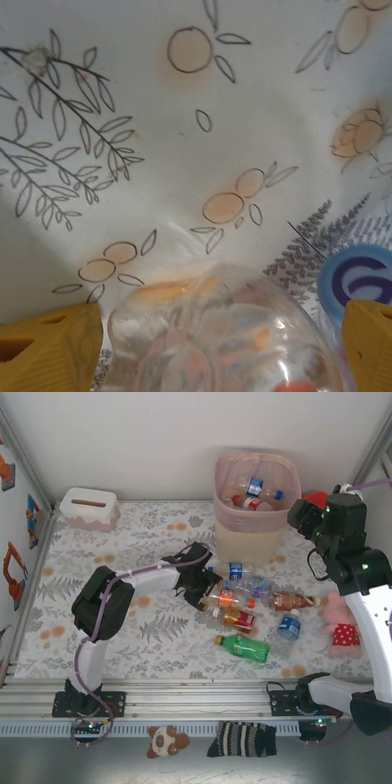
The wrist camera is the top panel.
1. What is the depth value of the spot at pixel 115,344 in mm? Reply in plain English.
Along the camera's viewing axis, the spot at pixel 115,344 is 108 mm out.
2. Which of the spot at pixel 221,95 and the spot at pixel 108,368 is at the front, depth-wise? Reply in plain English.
Depth-wise, of the spot at pixel 221,95 and the spot at pixel 108,368, the nearer is the spot at pixel 221,95.
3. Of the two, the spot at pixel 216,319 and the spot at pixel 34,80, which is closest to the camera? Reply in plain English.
The nearer to the camera, of the spot at pixel 216,319 and the spot at pixel 34,80, is the spot at pixel 34,80.
